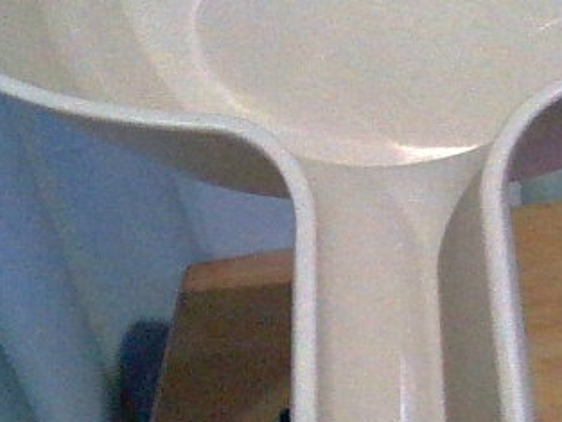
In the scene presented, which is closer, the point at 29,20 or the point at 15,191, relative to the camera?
the point at 29,20

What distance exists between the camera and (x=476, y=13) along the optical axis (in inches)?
6.96

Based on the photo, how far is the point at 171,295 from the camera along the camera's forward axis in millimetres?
700

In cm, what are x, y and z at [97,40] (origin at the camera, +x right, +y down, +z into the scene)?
(-4.7, -4.4, 19.5)

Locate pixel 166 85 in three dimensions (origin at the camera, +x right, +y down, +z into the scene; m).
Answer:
(-0.029, -0.032, 0.191)

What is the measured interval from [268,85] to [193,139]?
0.087m

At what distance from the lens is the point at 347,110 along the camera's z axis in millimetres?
177

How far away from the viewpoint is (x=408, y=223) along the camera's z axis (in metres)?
0.113

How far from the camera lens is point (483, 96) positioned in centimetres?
16.9

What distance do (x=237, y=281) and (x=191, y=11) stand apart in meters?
0.486

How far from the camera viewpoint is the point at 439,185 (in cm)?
11.3

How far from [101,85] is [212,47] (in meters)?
0.030

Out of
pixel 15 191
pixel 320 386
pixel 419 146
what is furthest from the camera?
pixel 15 191

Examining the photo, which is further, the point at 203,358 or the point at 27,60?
the point at 203,358

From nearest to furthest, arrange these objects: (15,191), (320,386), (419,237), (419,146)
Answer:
(320,386) → (419,237) → (419,146) → (15,191)

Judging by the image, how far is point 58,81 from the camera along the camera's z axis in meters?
0.179

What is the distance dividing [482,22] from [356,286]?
0.332ft

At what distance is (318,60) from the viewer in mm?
184

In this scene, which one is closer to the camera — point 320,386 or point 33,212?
point 320,386

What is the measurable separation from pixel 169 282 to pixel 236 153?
1.986ft

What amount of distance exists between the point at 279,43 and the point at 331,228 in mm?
98

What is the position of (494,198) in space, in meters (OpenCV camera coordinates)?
(0.026, -0.002, 0.087)

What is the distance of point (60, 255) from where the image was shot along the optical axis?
0.610 meters
